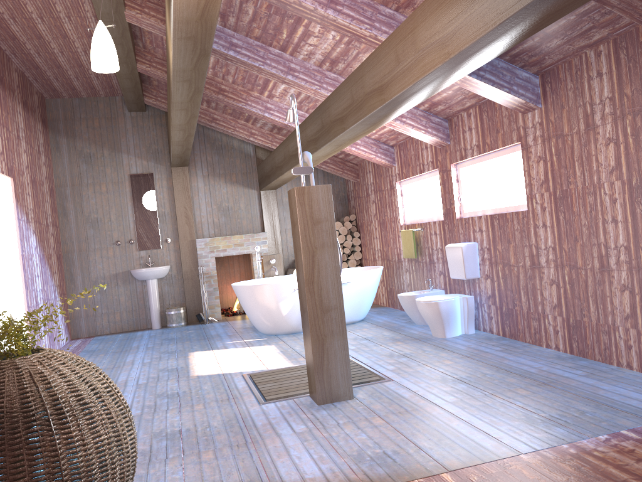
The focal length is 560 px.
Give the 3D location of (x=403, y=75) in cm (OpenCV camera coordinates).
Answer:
(51, -103, 347)

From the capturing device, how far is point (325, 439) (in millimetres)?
3103

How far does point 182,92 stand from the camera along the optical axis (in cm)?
469

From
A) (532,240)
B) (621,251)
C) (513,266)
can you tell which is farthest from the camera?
(513,266)

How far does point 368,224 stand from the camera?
8.64 meters

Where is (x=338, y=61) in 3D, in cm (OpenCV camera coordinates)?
(16, -170, 527)

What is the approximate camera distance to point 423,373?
427cm

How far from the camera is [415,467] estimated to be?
2.62 meters

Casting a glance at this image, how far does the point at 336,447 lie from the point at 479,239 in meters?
3.14

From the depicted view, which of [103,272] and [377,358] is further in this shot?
[103,272]

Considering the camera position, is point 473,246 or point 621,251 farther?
point 473,246

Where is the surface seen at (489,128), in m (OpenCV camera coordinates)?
(1.56, -1.03, 5.14)

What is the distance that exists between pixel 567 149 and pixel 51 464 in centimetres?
384

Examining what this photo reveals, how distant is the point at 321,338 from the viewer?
3.76 meters

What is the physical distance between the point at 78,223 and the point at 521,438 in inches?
292

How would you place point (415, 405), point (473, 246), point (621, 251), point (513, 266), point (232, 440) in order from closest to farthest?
point (232, 440), point (415, 405), point (621, 251), point (513, 266), point (473, 246)

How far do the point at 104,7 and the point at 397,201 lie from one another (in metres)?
4.16

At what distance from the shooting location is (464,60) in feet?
9.72

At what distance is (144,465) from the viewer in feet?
9.88

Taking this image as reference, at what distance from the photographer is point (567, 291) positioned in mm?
4323

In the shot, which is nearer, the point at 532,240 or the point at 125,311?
the point at 532,240

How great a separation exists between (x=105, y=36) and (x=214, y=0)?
3.42 ft

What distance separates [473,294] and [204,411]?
122 inches
